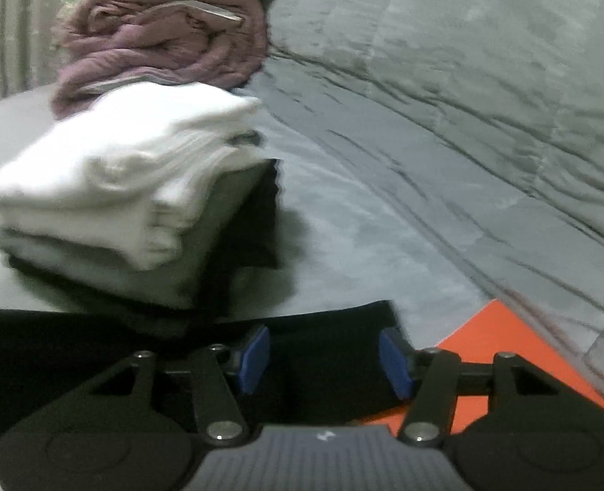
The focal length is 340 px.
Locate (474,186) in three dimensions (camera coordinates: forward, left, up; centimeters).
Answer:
(28.5, -16.2, 5.7)

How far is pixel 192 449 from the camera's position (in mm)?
51

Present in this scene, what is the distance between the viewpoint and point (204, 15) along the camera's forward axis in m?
0.566

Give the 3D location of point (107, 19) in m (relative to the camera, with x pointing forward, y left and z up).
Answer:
(0.495, 0.415, 0.467)

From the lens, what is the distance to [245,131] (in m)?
0.216

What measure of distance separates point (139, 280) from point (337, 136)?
0.330m

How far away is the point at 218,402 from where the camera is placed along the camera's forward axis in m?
0.066

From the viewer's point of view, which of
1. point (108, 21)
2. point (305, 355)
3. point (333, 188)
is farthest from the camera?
point (108, 21)

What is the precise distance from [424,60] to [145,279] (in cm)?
35.9

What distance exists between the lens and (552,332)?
0.632 feet

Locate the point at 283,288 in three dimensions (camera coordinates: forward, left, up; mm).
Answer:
(242, 13, -31)

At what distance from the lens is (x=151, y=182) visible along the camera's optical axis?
0.466 ft

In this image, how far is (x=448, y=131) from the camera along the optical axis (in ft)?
1.056

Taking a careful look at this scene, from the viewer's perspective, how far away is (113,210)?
140mm

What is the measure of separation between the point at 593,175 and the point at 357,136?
0.276 meters

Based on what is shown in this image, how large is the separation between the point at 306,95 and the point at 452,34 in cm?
28.2

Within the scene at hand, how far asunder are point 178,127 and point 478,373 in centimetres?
17.1

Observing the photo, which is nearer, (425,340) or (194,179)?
(194,179)

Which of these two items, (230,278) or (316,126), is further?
(316,126)

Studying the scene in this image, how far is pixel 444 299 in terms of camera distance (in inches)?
9.38

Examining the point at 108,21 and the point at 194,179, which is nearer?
the point at 194,179

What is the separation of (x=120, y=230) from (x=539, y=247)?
287 millimetres

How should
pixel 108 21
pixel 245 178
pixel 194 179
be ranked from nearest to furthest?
pixel 194 179, pixel 245 178, pixel 108 21
